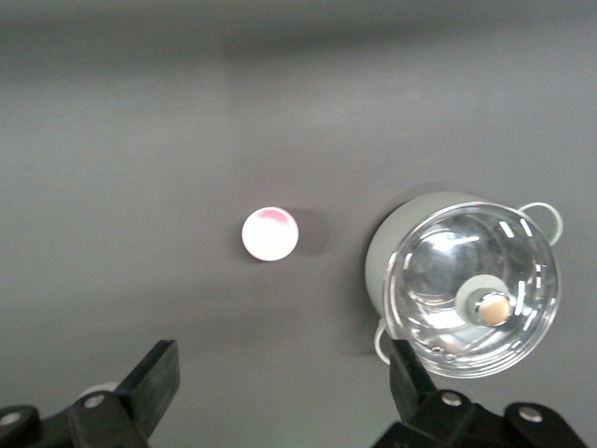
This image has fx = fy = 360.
Which is farther away in this picture, pixel <338, 368> or the pale pink cup near <270, 234>? Use a full sentence.
Answer:
Comparing how far pixel <338, 368> and the pale pink cup near <270, 234> are from the camera, the farther is pixel <338, 368>.
What's the depth of pixel <563, 429> in this frame? Use a full sentence.
Answer:
Pixel <563, 429> is at a depth of 0.092 meters.
Need depth of the pale green pot near <390, 237> from the camera. Use a full sentence.
Answer:
The camera is separated from the pale green pot near <390, 237> by 0.512 meters.
How far is pixel <416, 280> from me, looking through this camera? Use a full sentence.
Answer:
From where the picture was taken, pixel <416, 280> is about 0.572 meters away.
Depth estimate for pixel <319, 84>, please. Use a full sentence.
Answer:
The estimated depth of pixel <319, 84> from the camera is 0.559 meters.
Quick check: how far is the pale pink cup near <270, 234> from the pale green pot near <390, 237>? Use a full sentence.
Answer:
The 3D distance between the pale pink cup near <270, 234> and the pale green pot near <390, 237> comes to 0.169 meters.
If I drew a straight line from pixel <338, 368> to pixel <288, 41>, how long would it be? Use a full sentence.
Answer:
The real-world distance between pixel <338, 368> and pixel <288, 41> is approximately 0.549 meters.
